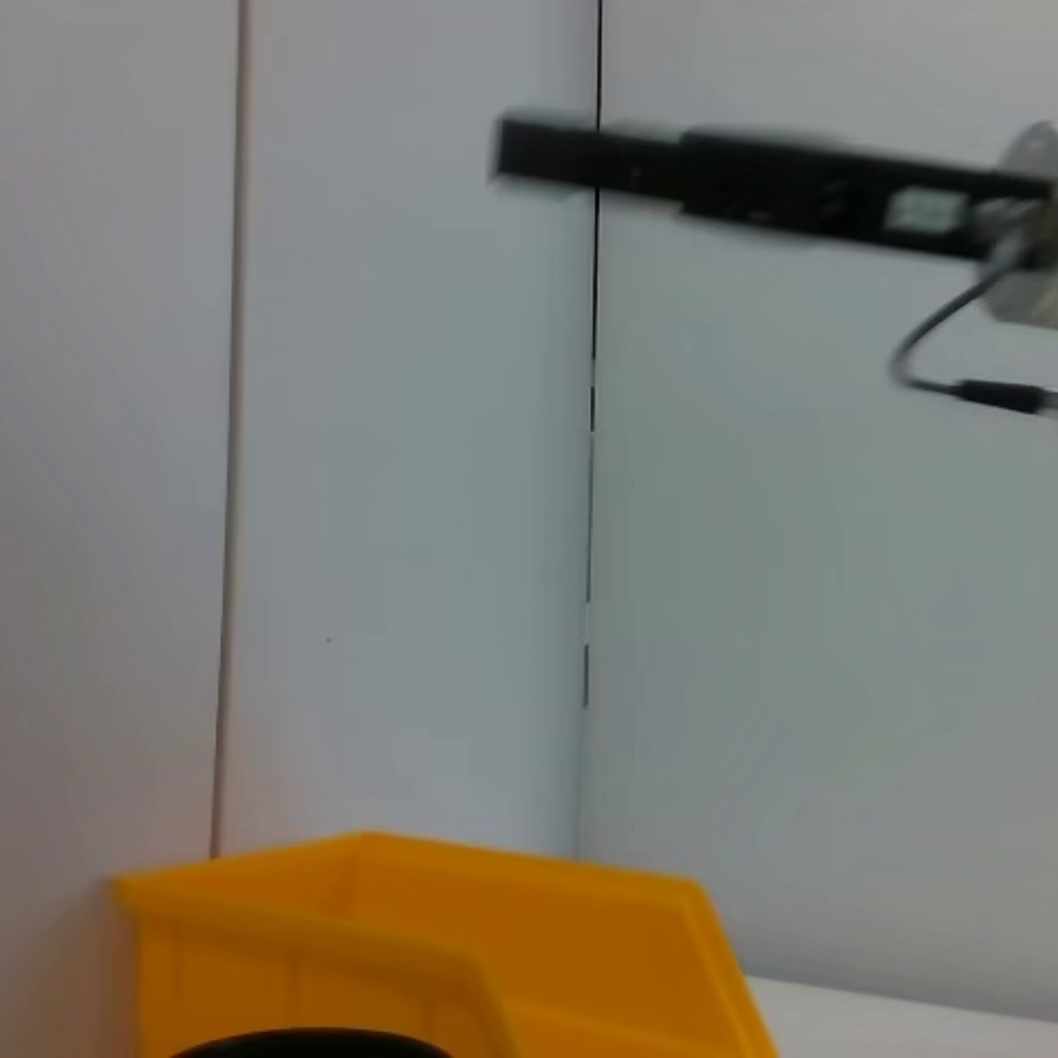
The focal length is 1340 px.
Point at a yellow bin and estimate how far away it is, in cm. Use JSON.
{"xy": [320, 924], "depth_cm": 46.3}
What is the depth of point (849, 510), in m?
0.870
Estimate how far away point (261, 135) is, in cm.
61.1
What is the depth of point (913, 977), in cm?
83.1
